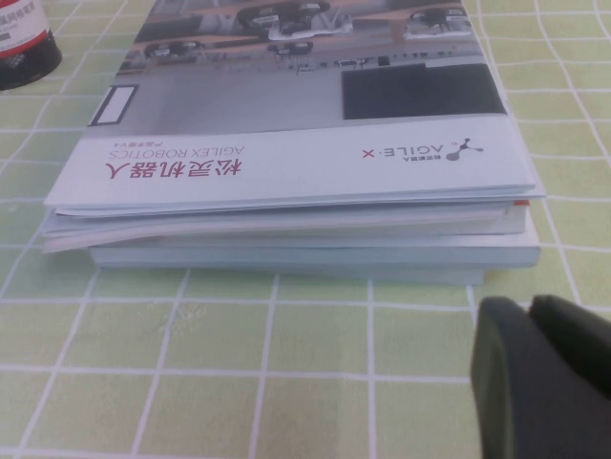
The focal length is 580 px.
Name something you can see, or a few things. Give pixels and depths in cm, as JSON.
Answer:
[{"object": "holder", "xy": [21, 50], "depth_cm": 45.4}]

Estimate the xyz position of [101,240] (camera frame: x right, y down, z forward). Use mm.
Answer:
(-89, 2, 262)

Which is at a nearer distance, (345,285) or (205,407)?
(205,407)

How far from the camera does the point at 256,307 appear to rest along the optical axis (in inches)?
11.09

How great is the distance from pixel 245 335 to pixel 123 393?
5.9 centimetres

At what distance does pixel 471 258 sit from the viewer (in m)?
0.27

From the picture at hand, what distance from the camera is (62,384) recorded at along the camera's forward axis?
26.0cm

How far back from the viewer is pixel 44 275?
1.017 feet

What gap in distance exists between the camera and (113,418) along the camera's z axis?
246 mm

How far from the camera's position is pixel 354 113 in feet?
0.95

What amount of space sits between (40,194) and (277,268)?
173mm

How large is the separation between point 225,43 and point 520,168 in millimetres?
203

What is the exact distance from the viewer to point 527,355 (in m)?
0.09

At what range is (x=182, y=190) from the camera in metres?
0.26

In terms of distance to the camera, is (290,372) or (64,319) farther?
(64,319)

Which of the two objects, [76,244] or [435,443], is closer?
[435,443]

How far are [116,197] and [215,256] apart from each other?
5.3 centimetres

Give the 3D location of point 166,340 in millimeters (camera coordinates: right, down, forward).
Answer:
(-62, 49, 272)
